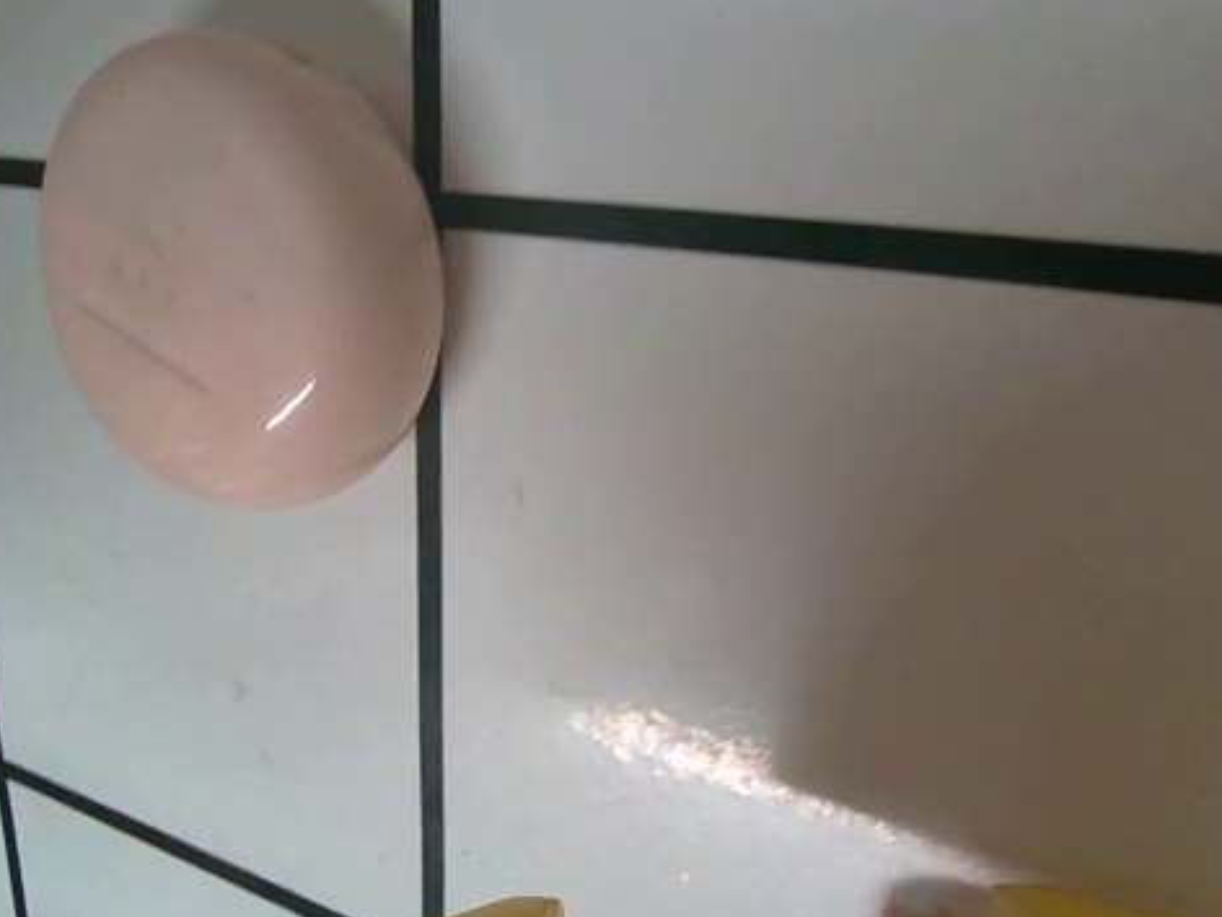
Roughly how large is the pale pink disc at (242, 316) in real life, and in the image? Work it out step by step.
Physical size ≈ 4.7 cm
Edge pixels: (242, 34), (242, 503)
Apparent size = 503 - 34 = 469 px
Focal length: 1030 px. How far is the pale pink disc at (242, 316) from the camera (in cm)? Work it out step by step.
Distance = focal length * physical size / apparent size = 1030 * 4.7 / 469 = 10.3 cm
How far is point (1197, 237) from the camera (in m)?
0.080
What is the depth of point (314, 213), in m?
0.095
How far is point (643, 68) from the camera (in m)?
0.097
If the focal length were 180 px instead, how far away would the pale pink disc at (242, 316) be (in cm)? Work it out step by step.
Distance = focal length * physical size / apparent size = 180 * 4.7 / 469 = 1.8 cm
